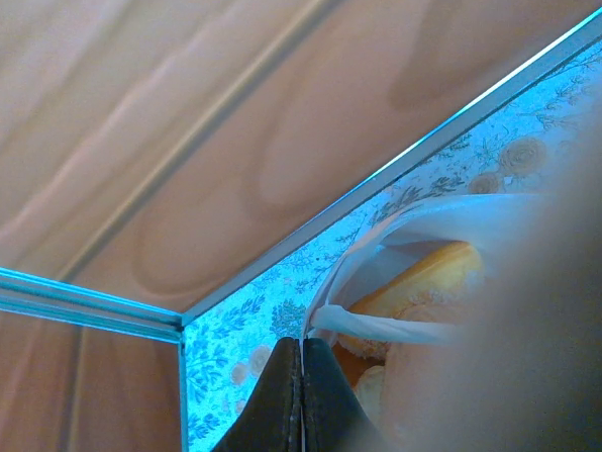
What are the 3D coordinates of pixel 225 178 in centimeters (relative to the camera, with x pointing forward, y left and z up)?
(45.7, 8.7, 5.5)

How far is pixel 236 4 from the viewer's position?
0.32 metres

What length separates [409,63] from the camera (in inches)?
15.26

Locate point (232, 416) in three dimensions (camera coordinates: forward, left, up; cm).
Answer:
(47.6, 8.3, -23.0)

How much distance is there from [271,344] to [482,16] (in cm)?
41.1

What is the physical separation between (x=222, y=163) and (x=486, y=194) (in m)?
0.27

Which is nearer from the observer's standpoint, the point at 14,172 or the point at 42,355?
the point at 14,172

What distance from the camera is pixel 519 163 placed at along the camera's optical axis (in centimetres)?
35.6

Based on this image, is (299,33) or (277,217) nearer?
(299,33)

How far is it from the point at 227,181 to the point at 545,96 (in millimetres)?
333

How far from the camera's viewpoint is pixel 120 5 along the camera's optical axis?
0.978 ft

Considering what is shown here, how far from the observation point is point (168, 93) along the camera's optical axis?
0.36 meters

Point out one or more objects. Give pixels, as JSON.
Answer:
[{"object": "paper bag", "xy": [425, 215]}]

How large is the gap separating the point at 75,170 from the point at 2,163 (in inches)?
2.51

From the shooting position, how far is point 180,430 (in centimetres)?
58.7

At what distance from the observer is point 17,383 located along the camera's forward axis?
1.532 feet

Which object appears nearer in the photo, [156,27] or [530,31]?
[156,27]

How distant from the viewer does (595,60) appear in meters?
0.34
